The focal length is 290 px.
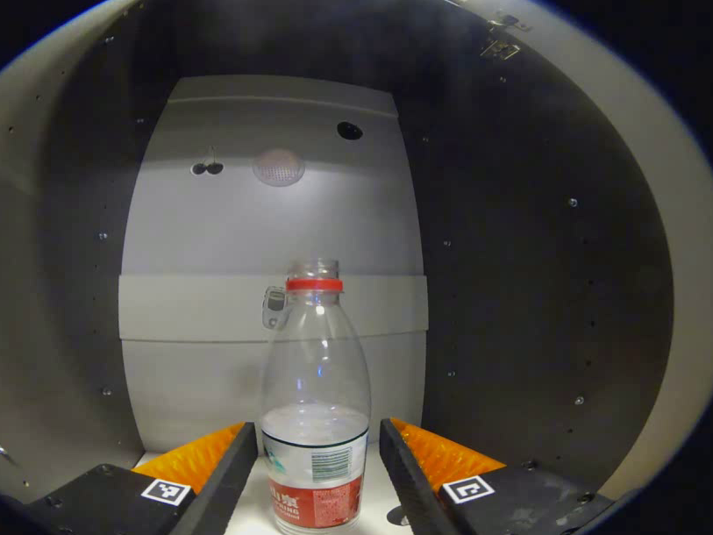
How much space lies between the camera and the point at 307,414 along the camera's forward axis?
0.129 metres

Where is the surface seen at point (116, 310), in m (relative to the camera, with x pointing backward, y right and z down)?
(-0.208, -0.245, 0.046)

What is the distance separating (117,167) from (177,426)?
1.096ft

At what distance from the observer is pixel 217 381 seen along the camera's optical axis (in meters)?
0.249

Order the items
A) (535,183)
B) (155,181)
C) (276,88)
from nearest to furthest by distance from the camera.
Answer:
1. (535,183)
2. (155,181)
3. (276,88)

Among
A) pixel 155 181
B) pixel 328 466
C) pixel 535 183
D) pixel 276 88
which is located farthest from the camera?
pixel 276 88

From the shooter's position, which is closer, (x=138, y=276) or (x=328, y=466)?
(x=328, y=466)

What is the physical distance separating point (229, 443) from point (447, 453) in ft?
0.360

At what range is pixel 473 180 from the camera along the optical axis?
29.7 cm

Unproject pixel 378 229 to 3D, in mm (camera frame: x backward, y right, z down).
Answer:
(-355, 29, -55)

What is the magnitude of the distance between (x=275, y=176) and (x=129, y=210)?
0.185 metres

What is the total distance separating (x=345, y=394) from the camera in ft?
0.465

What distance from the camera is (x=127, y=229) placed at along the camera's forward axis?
0.779 ft

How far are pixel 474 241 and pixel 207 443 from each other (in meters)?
0.317

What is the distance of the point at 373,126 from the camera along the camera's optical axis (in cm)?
39.2

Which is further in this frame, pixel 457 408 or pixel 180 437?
pixel 457 408

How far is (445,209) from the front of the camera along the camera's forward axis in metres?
0.343

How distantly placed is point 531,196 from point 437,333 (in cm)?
22.5

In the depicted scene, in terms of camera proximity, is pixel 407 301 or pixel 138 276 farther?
pixel 407 301

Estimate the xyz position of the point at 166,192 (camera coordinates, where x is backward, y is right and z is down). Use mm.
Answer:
(-264, -218, -107)

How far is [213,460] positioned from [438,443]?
0.359 ft

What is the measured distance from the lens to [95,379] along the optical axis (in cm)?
14.4

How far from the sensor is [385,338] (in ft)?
1.089
